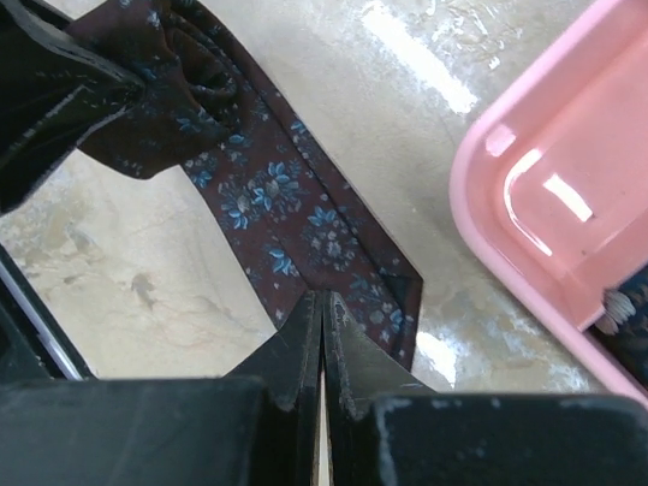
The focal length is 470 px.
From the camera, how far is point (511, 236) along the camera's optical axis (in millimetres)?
209

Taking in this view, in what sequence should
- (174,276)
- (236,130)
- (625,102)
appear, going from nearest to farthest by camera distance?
1. (625,102)
2. (236,130)
3. (174,276)

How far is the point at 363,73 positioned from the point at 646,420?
0.224 m

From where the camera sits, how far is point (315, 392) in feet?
0.246

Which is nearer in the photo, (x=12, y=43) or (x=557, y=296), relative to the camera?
(x=12, y=43)

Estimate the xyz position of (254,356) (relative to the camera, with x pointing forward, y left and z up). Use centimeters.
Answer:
(9.4, 1.4, -2.3)

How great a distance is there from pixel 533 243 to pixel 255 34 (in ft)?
0.582

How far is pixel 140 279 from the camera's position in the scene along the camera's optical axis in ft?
0.948

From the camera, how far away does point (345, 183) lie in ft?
0.783

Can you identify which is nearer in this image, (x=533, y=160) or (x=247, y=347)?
(x=533, y=160)

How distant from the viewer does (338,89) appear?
0.785 ft

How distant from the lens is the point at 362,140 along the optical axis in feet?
0.775

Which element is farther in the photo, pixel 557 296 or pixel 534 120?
pixel 534 120

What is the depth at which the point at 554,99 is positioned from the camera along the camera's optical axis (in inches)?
7.15

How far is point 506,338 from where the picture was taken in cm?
21.7

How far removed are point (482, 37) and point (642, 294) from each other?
0.456ft

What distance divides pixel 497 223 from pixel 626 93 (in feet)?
0.243

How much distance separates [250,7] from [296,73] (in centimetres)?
4.7

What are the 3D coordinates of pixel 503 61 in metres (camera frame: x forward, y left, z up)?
(0.212, -0.081, 0.082)

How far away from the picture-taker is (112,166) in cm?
21.3

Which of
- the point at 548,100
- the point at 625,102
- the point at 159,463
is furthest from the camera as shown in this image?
the point at 625,102

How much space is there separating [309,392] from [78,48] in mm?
135

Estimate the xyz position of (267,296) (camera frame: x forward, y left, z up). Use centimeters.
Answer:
(25.6, 3.0, -2.9)
